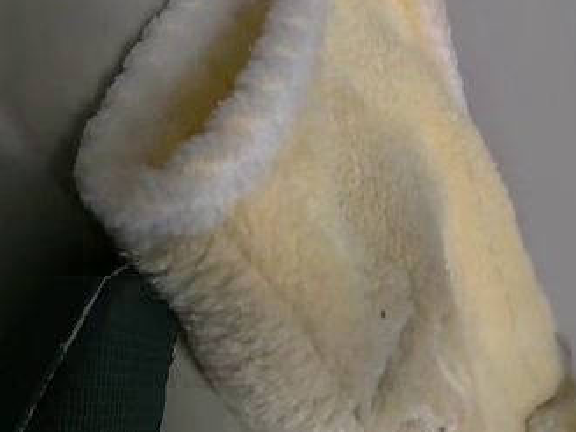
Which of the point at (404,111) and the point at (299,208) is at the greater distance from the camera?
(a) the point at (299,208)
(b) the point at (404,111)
b
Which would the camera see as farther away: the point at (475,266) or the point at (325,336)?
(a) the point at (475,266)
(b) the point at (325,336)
a
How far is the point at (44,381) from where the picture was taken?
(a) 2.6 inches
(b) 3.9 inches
a
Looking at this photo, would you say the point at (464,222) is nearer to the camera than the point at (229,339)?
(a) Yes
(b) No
b
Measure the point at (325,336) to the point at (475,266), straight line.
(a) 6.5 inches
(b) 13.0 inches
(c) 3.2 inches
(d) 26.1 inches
c
